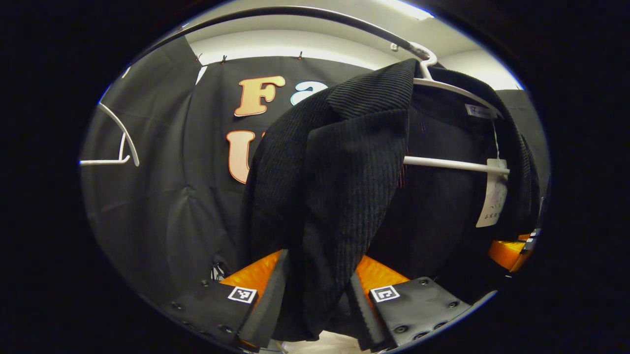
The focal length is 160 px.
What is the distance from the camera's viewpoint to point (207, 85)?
60.8cm

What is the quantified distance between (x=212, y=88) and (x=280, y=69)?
433 millimetres

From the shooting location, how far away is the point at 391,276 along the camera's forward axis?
0.074 m

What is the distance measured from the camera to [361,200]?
0.087 meters

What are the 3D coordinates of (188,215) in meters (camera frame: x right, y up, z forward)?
(-0.617, -0.198, 0.572)

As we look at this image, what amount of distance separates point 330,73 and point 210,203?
111.4 cm

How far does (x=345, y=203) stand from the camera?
0.092m

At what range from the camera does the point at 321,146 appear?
0.357ft

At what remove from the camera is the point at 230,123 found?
0.658m

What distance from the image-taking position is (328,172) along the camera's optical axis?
104 mm

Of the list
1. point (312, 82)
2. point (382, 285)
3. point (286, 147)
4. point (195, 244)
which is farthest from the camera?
point (312, 82)

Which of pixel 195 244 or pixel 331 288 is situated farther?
pixel 195 244

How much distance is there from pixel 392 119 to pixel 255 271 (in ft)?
0.475

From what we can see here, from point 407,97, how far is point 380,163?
0.057 m

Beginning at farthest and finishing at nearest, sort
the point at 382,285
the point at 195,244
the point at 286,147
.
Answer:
the point at 195,244
the point at 286,147
the point at 382,285

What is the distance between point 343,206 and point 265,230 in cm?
9.2

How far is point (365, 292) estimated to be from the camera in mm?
62

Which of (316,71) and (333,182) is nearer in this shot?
(333,182)

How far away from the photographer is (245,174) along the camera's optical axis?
2.257 ft

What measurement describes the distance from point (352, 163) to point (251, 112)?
2.489 ft

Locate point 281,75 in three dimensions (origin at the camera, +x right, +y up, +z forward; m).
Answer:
(-0.190, 0.697, 0.724)

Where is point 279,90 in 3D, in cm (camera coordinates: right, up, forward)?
(-18.7, 54.5, 71.1)

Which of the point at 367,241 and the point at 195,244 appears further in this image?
the point at 195,244
